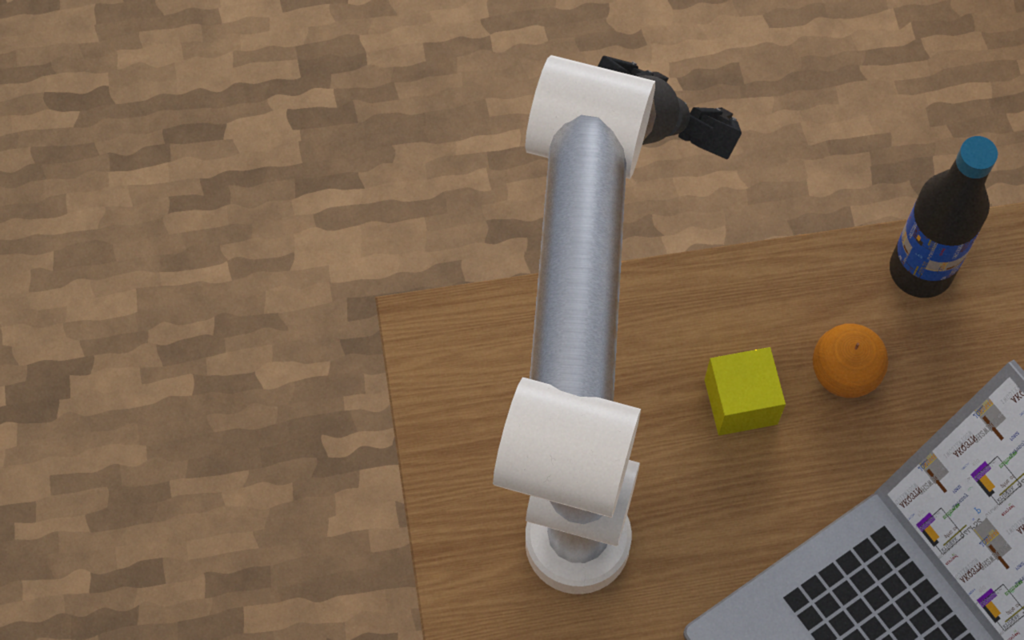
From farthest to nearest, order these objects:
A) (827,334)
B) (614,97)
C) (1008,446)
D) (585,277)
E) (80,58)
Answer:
(80,58) → (827,334) → (1008,446) → (614,97) → (585,277)

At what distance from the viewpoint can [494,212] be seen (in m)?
2.584

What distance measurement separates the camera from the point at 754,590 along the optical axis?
5.213 feet

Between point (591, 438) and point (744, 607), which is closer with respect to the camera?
point (591, 438)

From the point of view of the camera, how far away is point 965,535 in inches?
61.56

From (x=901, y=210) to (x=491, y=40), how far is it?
2.072ft

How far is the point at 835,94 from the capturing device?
8.700 feet

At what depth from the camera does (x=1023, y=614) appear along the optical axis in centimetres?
154.2

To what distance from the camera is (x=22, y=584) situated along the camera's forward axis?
2387 mm

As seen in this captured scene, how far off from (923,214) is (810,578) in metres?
0.325

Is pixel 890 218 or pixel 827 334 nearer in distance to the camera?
pixel 827 334

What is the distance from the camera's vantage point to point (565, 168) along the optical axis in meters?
1.237

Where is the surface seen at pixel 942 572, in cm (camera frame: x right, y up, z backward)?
(36.9, -21.6, -159.2)

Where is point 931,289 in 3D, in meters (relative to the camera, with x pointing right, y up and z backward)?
(0.380, 0.028, -1.685)

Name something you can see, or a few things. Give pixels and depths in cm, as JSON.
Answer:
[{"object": "bottle", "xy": [944, 222], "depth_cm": 157.0}]

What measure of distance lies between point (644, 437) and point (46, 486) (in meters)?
1.074

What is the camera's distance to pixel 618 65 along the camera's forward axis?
57.49 inches

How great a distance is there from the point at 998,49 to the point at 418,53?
0.835 meters
